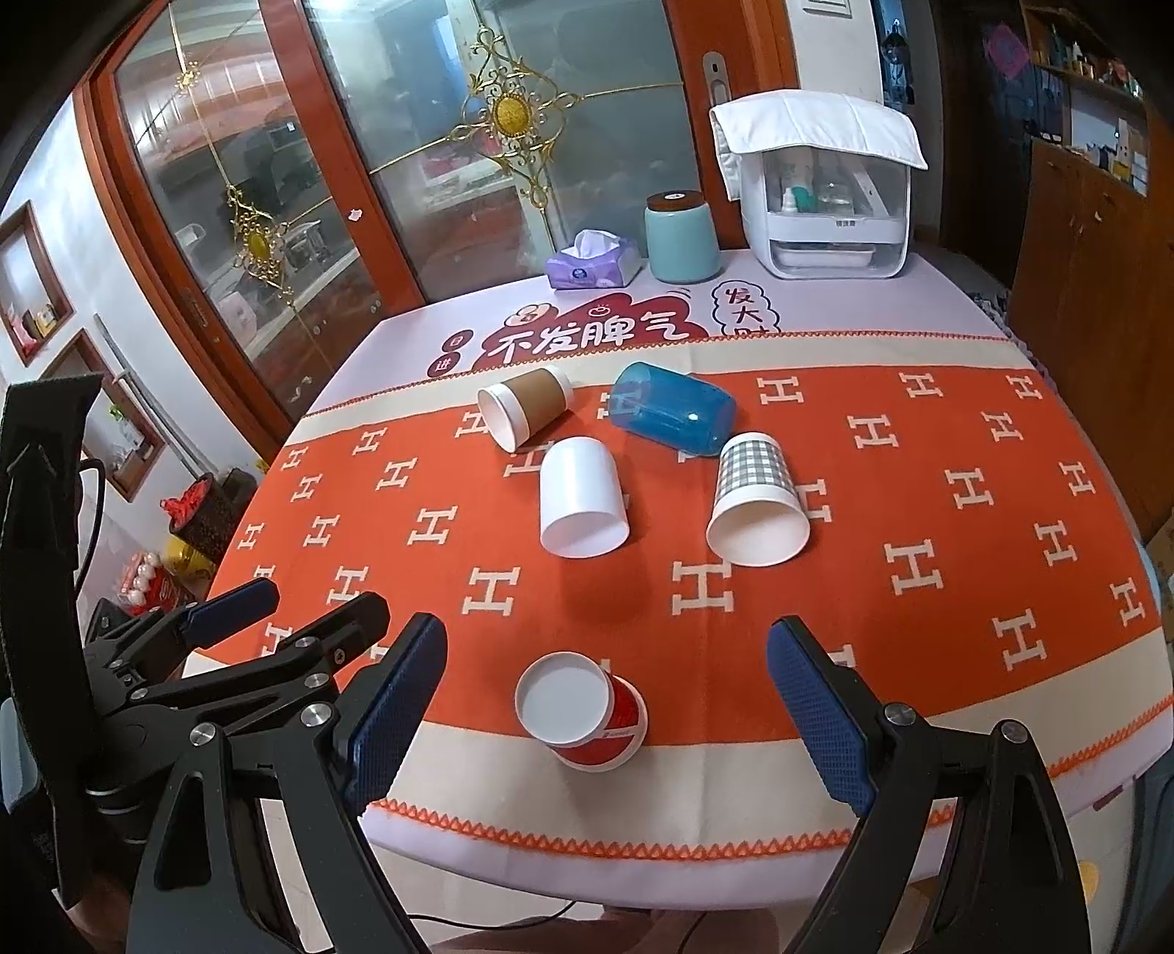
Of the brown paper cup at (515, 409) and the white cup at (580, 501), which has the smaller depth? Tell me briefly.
The white cup, I think.
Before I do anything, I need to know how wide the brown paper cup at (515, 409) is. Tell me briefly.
It's about 5.9 cm across.
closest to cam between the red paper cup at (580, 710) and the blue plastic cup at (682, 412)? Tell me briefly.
The red paper cup sits closer.
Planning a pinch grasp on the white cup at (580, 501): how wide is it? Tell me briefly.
6.5 cm
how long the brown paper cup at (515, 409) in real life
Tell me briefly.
It's about 10.1 cm long.
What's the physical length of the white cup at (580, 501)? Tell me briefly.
It comes to about 10.2 cm.
